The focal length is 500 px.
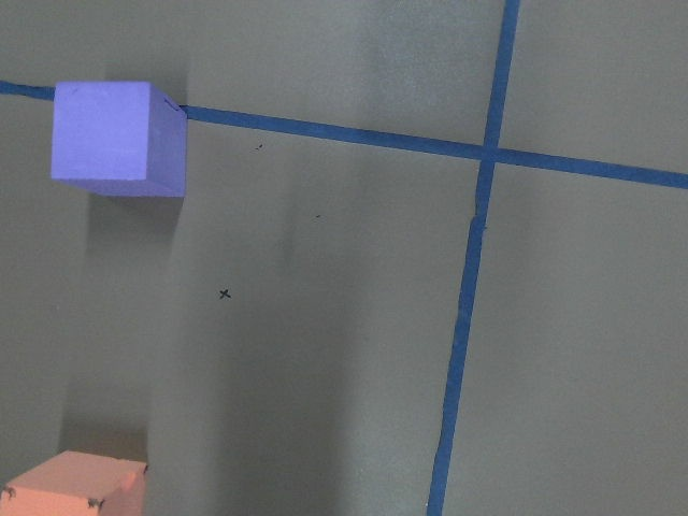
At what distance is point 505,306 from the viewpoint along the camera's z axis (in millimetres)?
334

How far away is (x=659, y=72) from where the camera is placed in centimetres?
33.5

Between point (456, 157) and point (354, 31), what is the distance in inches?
4.49

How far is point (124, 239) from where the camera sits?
0.351 meters

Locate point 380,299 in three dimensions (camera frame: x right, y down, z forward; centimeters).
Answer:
(2.4, 2.9, 33.9)

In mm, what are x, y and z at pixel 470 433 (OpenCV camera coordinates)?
(83, 118, 332)

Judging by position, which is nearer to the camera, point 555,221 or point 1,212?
point 555,221

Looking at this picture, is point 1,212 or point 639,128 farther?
point 1,212

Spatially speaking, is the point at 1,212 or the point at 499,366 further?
the point at 1,212

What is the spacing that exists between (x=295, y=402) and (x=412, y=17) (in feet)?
0.914

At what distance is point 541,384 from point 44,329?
1.133ft

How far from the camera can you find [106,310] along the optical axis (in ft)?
1.145

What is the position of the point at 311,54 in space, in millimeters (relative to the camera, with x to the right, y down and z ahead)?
(-24, -142, 350)

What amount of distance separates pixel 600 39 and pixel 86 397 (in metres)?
0.433

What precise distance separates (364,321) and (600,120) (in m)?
0.210

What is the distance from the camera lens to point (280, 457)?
33.8cm

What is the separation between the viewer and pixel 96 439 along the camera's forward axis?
34.6cm

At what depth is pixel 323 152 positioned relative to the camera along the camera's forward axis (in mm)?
346

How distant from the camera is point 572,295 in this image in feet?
1.090

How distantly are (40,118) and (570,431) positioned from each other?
0.429 meters

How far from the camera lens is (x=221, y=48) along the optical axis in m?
0.353
